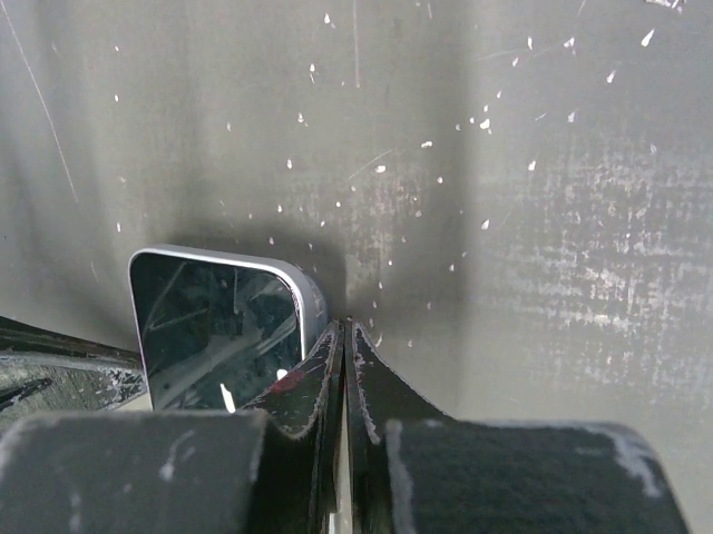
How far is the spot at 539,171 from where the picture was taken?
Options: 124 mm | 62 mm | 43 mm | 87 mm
124 mm
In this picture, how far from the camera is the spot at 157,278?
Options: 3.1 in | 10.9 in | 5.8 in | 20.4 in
5.8 in
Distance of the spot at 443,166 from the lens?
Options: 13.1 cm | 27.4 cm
13.1 cm
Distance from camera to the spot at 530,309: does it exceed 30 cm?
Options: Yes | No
No
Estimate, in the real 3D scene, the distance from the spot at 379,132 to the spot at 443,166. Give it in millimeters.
22 mm.
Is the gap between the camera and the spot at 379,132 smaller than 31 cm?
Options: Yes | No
Yes
